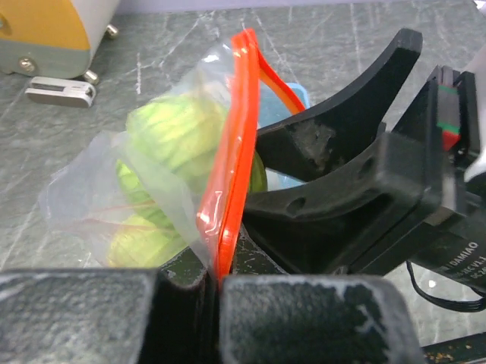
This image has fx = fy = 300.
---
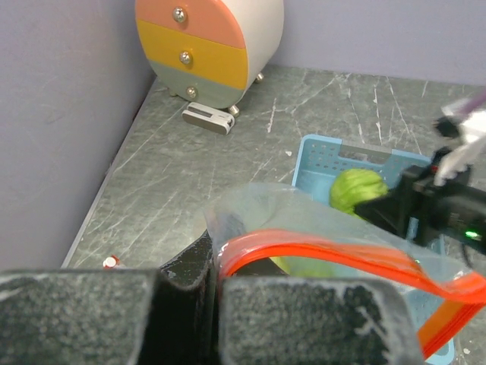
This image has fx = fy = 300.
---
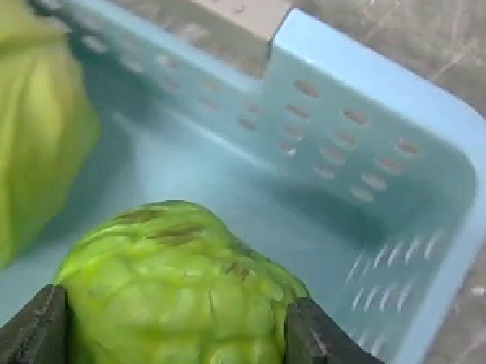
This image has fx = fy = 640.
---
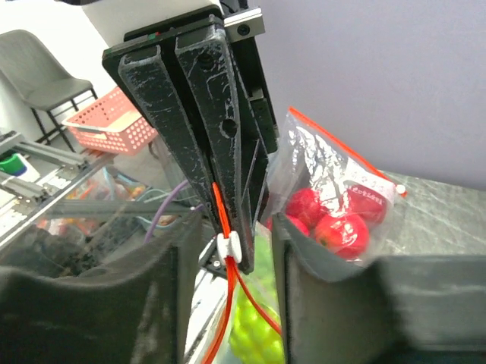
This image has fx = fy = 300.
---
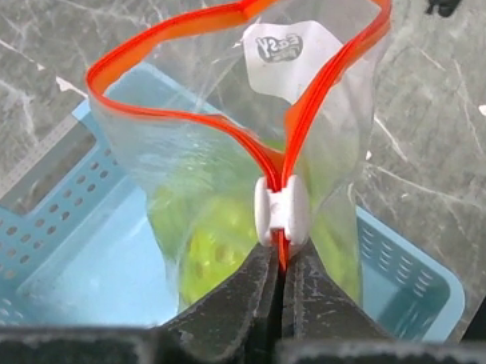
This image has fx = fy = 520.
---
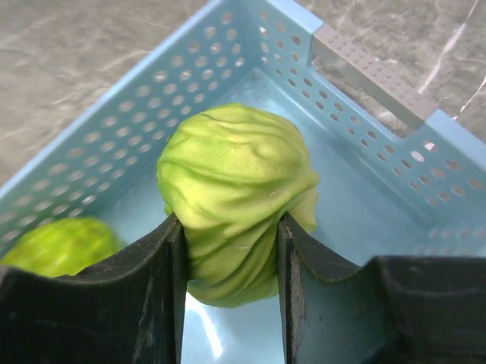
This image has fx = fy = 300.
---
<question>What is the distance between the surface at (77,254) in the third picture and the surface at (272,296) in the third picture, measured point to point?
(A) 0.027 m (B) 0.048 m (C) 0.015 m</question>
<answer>B</answer>
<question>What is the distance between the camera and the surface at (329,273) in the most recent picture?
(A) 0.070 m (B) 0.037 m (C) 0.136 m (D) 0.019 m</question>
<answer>A</answer>
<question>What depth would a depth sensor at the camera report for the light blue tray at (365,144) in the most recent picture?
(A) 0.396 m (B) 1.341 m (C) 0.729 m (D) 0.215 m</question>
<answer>D</answer>
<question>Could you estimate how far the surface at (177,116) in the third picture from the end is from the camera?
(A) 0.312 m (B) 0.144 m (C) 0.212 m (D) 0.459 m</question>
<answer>B</answer>
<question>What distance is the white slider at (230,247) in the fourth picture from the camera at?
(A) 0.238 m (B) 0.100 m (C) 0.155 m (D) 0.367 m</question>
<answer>C</answer>
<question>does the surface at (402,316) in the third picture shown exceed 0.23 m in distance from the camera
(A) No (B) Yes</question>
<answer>A</answer>
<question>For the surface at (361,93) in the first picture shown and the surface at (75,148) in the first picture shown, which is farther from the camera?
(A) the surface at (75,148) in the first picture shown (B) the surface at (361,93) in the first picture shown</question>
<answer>A</answer>
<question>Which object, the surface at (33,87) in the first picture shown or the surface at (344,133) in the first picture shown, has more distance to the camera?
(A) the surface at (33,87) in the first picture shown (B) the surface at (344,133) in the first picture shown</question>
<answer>A</answer>
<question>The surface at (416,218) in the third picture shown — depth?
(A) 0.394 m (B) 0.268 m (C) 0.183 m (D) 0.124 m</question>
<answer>C</answer>
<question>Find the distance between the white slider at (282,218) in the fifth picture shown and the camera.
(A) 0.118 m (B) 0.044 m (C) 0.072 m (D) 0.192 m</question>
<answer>A</answer>
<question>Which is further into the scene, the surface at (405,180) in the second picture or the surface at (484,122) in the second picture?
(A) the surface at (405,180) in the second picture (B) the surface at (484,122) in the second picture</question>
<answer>A</answer>
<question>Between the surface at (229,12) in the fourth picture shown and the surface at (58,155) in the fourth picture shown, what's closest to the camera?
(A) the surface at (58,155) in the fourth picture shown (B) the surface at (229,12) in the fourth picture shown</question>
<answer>B</answer>
